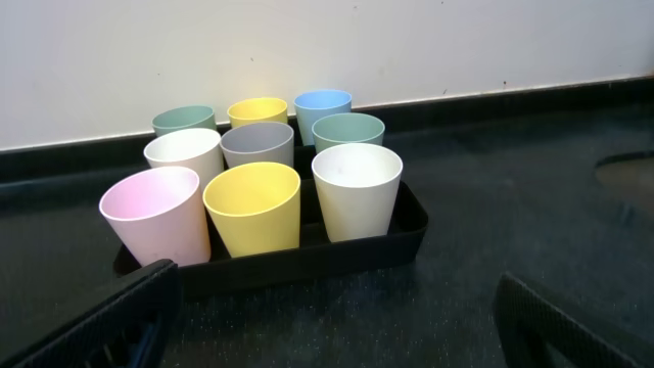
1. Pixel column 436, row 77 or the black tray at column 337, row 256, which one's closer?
The black tray at column 337, row 256
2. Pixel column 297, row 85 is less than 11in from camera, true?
No
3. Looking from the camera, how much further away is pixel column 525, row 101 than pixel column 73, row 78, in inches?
4.5in
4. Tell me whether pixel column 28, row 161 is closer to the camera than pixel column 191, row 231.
No
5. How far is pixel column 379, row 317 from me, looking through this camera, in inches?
9.9in
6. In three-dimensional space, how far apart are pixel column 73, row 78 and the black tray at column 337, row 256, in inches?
16.3in
